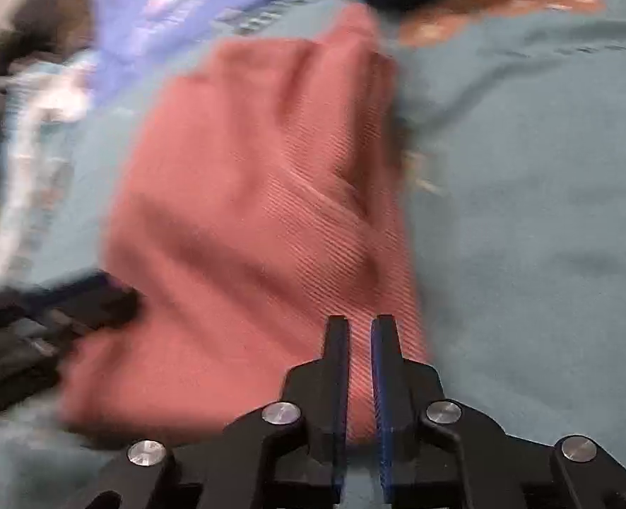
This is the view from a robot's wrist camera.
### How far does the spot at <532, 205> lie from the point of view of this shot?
15.5cm

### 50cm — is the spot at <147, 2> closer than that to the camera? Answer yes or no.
No

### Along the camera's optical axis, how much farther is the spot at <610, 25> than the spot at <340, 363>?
8.2cm

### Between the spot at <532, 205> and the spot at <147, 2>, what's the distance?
121.4cm

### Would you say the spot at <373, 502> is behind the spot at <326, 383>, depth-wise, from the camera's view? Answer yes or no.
Yes

